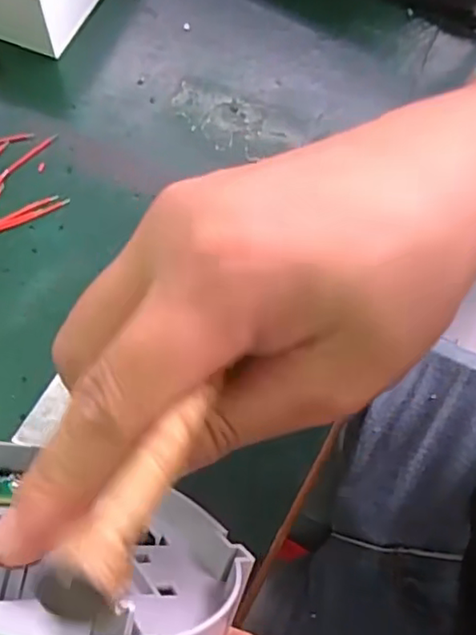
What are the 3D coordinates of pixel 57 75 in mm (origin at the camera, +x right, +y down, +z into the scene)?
(-108, -140, 360)

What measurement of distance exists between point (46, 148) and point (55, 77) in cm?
5.6

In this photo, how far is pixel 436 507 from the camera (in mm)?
369

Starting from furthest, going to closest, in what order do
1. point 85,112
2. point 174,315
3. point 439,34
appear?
point 439,34 → point 85,112 → point 174,315

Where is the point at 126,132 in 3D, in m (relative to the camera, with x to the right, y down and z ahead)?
(-0.064, -0.101, 0.343)

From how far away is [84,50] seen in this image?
1.209 feet

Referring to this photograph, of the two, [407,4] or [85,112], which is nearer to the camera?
[85,112]

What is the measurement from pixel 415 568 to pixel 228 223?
295 mm

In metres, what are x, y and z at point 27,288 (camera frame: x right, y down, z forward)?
(-0.106, -0.013, 0.293)

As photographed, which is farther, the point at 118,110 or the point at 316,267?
the point at 118,110

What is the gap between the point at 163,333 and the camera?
0.422 feet

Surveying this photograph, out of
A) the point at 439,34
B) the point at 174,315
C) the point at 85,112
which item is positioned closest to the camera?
the point at 174,315

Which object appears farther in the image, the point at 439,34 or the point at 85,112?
the point at 439,34

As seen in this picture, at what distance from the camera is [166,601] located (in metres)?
0.152

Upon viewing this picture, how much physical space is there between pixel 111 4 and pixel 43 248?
183mm

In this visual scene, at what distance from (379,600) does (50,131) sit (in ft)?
1.118

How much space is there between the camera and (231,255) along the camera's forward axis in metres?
0.132

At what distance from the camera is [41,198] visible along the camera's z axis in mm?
316

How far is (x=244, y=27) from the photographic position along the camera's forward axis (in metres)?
0.382

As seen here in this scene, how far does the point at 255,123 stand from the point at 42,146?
4.65 inches

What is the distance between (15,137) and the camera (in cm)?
33.5

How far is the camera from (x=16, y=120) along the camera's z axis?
1.115 ft

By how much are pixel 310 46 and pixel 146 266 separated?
28.2cm
